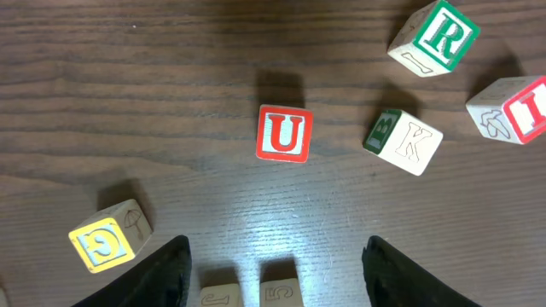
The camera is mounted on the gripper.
Gripper-frame vertical error to the green-lettered cube at [438, 33]? Round it. Reply in plain English.
In the wrist view, the vertical jog that puts the tool tip in line with the green-lettered cube at [438, 33] is 0.07 m up.

Would you say the yellow-faced cube at [108, 238] is less than 0.16 m from the gripper's fingertips? Return a boolean.
true

Quick check: fingertips to the green-lettered cube at [438, 33], along the approach axis, how far? Round it. Reply in plain English.
Moving straight along its axis, the tool tip reaches the level of the green-lettered cube at [438, 33] after 0.09 m.

how much left or right till im lined up with the green-lettered cube at [438, 33]
Round it. Reply in plain English.
The left/right displacement of the green-lettered cube at [438, 33] relative to the tool tip is 0.09 m to the right.

